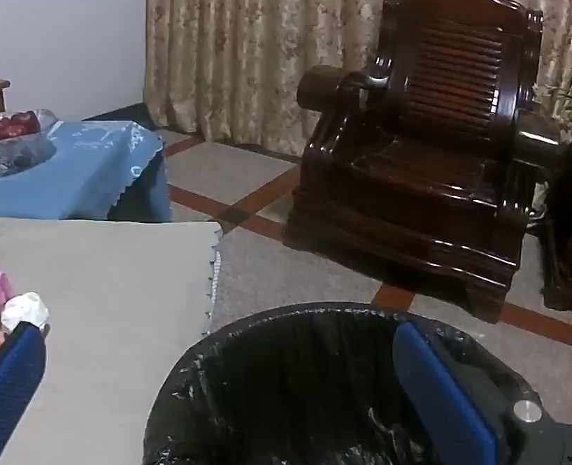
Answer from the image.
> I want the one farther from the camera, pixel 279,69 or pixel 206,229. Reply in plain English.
Pixel 279,69, it's more distant.
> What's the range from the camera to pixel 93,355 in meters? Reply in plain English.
It's about 0.41m away.
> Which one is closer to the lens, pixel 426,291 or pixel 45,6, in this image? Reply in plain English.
It looks like pixel 426,291 is nearer.
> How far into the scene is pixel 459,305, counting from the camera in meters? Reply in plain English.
It's roughly 1.33m from the lens.
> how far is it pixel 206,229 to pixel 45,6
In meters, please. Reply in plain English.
Best guess: 1.95m.
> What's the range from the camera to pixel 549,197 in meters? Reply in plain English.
1.67m, roughly.
